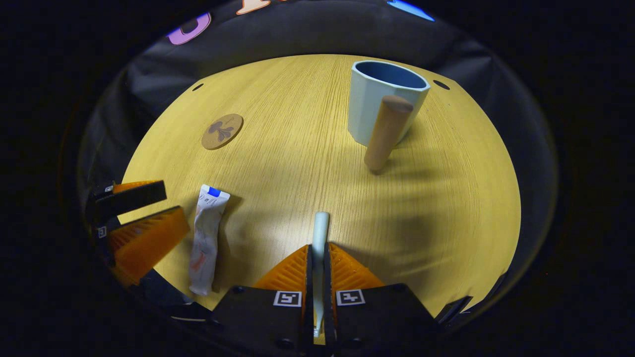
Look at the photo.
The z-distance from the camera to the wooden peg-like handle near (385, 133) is 10.4 cm.
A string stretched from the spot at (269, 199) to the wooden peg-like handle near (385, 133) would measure 13.7 cm.
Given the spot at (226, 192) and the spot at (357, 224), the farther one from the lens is the spot at (226, 192).
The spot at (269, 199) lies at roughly 17.0 cm from the camera.
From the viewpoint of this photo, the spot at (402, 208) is 15.2 cm away.
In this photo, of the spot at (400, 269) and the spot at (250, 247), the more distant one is the spot at (250, 247).
